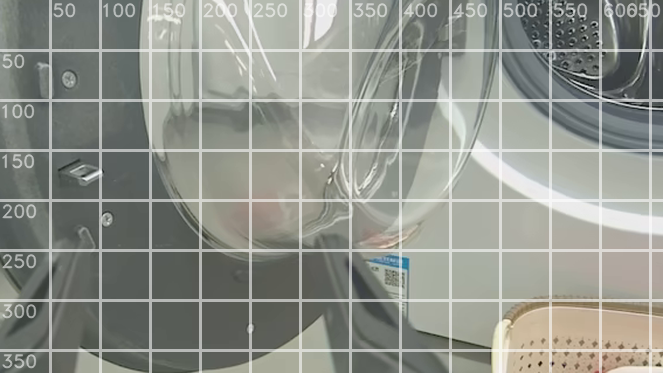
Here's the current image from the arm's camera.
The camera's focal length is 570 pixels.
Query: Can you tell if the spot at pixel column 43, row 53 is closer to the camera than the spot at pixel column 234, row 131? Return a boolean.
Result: True
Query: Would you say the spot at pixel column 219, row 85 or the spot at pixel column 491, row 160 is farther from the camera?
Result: The spot at pixel column 491, row 160.
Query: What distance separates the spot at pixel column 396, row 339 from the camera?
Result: The spot at pixel column 396, row 339 sits about 8.7 cm away.
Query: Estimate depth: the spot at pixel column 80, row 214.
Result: That's 25.5 cm.
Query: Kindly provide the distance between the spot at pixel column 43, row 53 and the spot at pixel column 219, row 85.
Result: They're about 8.9 cm apart.
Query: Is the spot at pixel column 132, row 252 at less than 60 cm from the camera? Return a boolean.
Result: True
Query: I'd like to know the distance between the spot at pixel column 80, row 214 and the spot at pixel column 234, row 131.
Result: About 9.2 cm.
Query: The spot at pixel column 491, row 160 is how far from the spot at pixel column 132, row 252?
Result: Close to 44.1 cm.
